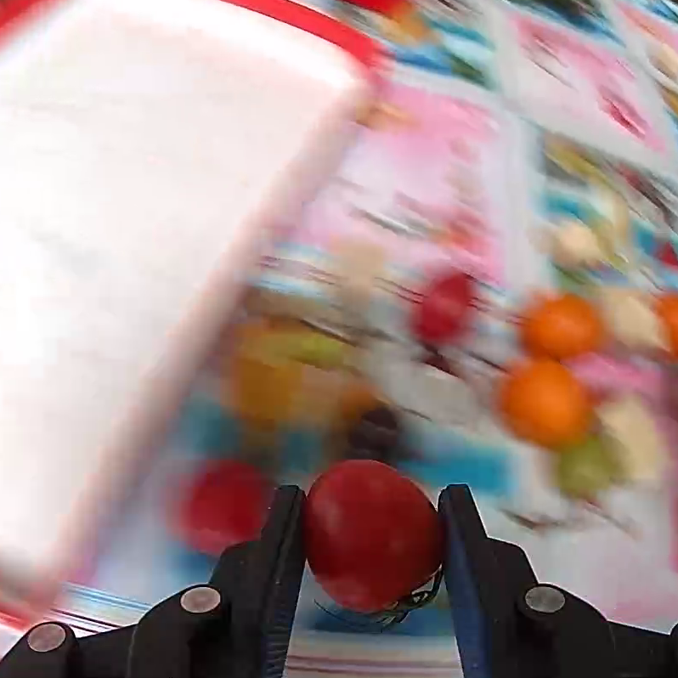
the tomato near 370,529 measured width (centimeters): 3
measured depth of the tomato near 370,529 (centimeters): 10
